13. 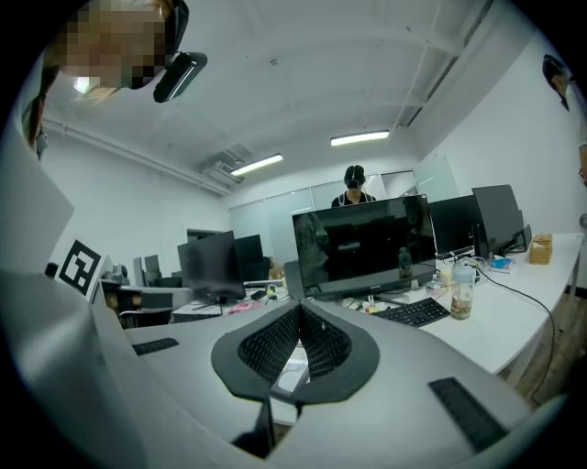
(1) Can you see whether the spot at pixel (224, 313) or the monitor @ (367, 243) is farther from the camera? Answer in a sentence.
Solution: The spot at pixel (224, 313) is more distant.
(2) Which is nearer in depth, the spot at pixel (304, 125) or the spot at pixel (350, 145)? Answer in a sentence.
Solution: It's the spot at pixel (304, 125).
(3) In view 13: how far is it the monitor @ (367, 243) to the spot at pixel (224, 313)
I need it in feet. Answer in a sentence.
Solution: They're about 2.7 feet apart.
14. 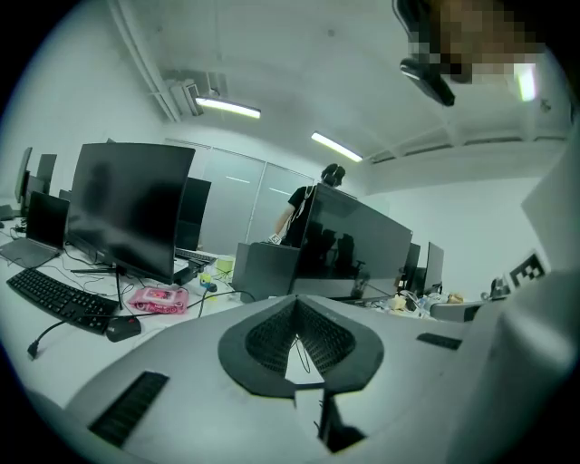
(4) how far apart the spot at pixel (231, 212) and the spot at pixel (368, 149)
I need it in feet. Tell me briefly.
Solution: Best guess: 12.3 feet.
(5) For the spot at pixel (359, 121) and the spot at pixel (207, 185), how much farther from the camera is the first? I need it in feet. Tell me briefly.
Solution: Roughly 5.6 feet farther from the camera.
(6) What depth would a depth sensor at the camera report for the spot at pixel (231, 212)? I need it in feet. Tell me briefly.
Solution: Around 8.7 feet.
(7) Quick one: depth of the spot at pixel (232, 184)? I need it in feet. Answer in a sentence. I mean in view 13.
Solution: The camera is 12.0 feet from the spot at pixel (232, 184).
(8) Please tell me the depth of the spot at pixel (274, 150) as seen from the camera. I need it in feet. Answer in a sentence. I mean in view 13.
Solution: I'd estimate 11.2 feet.
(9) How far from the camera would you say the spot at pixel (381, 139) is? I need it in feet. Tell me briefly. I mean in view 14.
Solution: Somewhere near 8.3 feet.
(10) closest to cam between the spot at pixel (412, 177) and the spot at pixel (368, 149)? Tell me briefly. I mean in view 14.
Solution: Looks like the spot at pixel (412, 177).
